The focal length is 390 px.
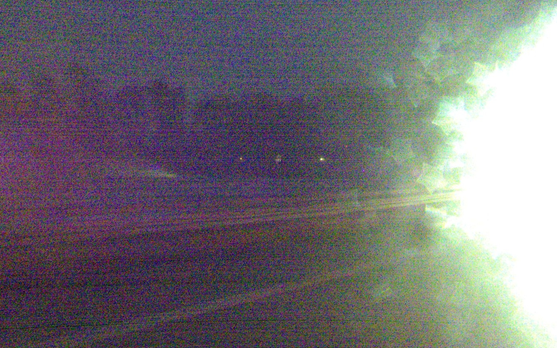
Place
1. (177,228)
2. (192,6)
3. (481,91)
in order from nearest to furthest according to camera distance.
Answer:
(192,6)
(177,228)
(481,91)

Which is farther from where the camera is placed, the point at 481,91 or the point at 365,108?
the point at 481,91

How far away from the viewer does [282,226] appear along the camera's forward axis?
9.01 m

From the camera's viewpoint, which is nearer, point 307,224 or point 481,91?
point 307,224

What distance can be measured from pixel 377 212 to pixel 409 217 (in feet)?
4.34

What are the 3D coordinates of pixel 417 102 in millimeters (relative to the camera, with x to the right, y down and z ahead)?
(17904, -8823, 49370)

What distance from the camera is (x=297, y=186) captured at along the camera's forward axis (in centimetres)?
6925

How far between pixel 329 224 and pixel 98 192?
45571 millimetres

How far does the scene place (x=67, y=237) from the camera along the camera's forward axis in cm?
655

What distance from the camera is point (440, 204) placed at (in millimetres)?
13001

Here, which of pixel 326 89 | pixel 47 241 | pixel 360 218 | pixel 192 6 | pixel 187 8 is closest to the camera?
pixel 187 8

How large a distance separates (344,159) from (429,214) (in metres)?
7.59

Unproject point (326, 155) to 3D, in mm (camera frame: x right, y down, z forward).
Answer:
(2380, -865, 19158)

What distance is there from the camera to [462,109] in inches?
983

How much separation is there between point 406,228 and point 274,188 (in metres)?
52.7

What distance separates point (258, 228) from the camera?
8475mm

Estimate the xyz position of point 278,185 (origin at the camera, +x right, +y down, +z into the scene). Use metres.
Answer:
(0.05, 1.94, 71.31)

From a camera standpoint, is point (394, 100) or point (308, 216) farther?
point (394, 100)

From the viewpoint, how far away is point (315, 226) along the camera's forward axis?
30.6 feet

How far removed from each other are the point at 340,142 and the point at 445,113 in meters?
10.1

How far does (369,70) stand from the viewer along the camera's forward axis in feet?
7.85

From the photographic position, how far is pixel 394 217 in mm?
11190

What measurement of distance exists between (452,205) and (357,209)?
16.8 feet
